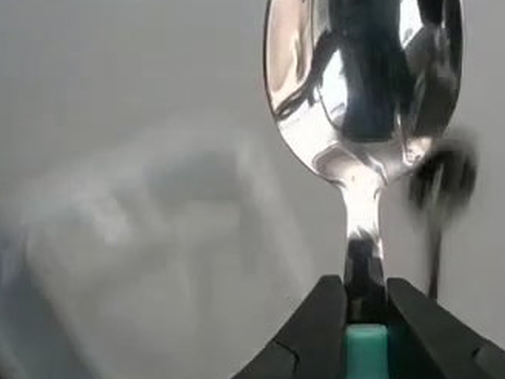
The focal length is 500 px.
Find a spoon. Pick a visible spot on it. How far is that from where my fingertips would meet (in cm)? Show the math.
Where the fingertips would meet: pixel (364, 298), depth ~ 11.0 cm
Spoon: pixel (364, 6), depth ~ 9.7 cm
Ahead = object depth - fingertip depth = 9.7 - 11.0 = -1.3 cm
Right of the fingertips ~ -0.1 cm
Down from the fingertips ~ -5.9 cm
Total distance = sqrt(ahead**2 + right**2 + down**2) = sqrt((-1.3)**2 + (-0.1)**2 + (-5.9)**2) = 6.0 cm
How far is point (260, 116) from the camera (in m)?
0.261
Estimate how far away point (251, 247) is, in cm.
27.8
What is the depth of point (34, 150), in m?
0.246
